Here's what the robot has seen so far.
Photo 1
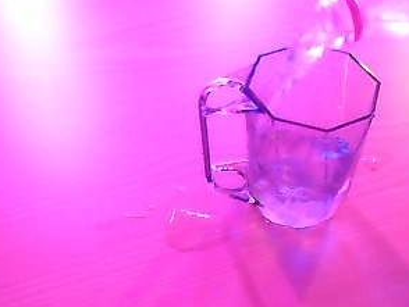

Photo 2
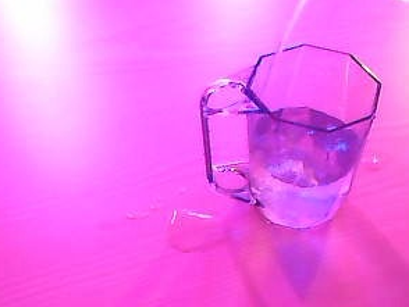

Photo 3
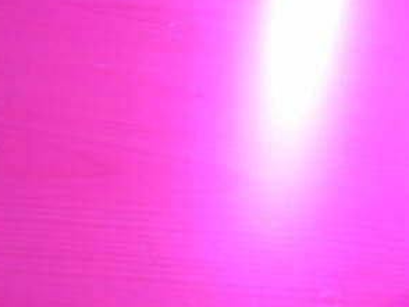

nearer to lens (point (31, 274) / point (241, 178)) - Point (31, 274).
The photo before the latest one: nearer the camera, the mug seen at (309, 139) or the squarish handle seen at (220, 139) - The mug.
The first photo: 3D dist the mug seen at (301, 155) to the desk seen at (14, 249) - 192 millimetres.
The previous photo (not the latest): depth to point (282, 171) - 382 millimetres.
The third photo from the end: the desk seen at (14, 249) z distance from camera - 413 millimetres.
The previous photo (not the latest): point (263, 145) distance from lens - 376 millimetres.
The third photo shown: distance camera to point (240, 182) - 331 millimetres.
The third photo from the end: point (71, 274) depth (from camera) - 400 millimetres.
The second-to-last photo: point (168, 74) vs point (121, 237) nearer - Point (121, 237).
